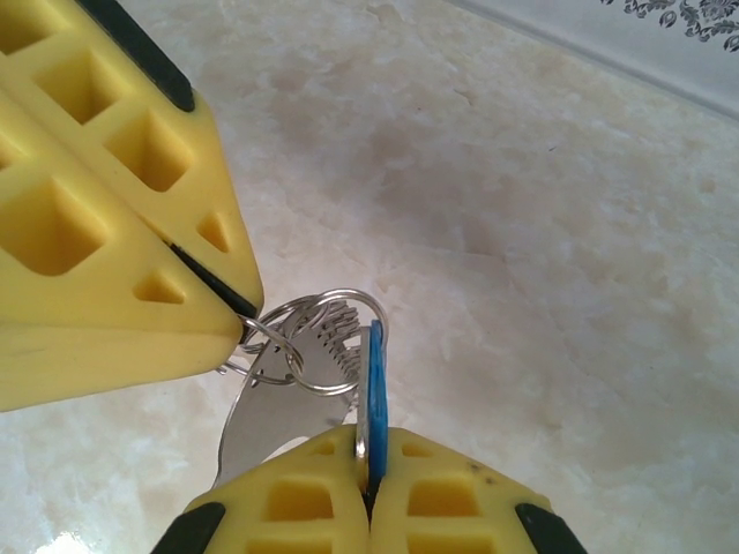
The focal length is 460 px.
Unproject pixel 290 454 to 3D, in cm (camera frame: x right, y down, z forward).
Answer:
(-1.4, 3.0, 7.9)

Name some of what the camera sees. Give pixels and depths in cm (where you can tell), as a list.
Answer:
- keyring (335, 342)
- key (377, 387): 7.9 cm
- flat silver blade (271, 421): 14.2 cm

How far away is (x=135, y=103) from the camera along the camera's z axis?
2.68 inches

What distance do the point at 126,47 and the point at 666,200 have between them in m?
0.428

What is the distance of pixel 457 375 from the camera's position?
32.0 cm

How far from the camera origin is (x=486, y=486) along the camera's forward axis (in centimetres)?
6.8

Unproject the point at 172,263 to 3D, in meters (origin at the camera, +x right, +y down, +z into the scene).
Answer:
(-0.028, -0.003, 0.065)

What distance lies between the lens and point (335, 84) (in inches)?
17.79

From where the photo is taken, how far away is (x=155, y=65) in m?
0.073

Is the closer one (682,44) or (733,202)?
(733,202)

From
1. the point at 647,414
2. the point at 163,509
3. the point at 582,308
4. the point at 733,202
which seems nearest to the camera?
the point at 163,509

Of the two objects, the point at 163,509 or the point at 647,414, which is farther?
the point at 647,414

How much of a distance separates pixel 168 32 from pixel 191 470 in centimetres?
45.7

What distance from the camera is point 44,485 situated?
0.292m

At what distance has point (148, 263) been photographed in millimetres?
62

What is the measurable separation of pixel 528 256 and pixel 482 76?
207 millimetres

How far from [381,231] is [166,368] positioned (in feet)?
1.019

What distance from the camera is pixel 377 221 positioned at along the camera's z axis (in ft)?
1.244
